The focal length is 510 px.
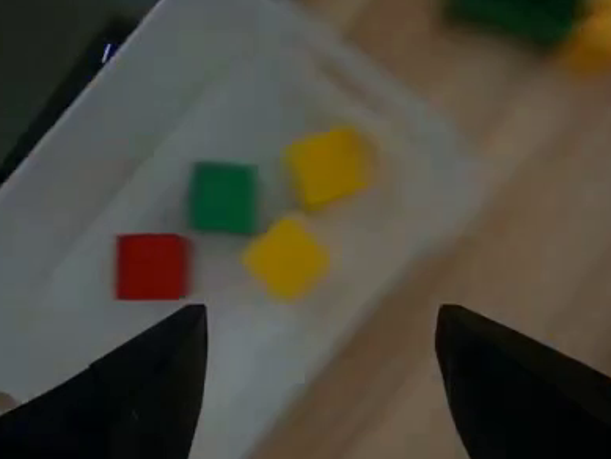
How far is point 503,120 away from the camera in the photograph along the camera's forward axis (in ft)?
0.892

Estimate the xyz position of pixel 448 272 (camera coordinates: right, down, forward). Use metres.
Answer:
(0.073, 0.022, 0.264)

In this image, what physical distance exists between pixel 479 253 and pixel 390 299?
5.2cm

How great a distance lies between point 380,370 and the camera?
259 millimetres

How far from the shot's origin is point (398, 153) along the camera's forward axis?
0.884 ft

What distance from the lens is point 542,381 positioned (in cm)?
7.2

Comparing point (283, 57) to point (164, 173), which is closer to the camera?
point (283, 57)

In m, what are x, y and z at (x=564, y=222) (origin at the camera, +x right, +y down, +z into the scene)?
(0.133, -0.003, 0.268)

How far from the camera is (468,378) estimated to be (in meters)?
0.093

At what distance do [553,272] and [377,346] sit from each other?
0.098 metres

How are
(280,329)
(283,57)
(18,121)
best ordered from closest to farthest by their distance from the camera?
(283,57)
(280,329)
(18,121)

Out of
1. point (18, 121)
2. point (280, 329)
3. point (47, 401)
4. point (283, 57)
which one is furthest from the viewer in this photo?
point (18, 121)

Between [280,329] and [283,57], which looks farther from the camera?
[280,329]

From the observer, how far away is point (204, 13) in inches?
8.09

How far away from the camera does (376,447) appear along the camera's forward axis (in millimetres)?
256

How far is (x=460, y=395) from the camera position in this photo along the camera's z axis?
0.097 metres

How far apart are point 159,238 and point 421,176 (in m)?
0.136

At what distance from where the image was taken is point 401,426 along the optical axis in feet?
0.843

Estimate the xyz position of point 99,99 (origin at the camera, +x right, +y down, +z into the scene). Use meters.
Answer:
(-0.080, -0.050, 0.194)

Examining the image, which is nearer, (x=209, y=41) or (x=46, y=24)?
(x=209, y=41)

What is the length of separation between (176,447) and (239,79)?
21.3 cm

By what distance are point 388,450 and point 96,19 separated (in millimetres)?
1063

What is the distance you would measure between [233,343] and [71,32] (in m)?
1.014
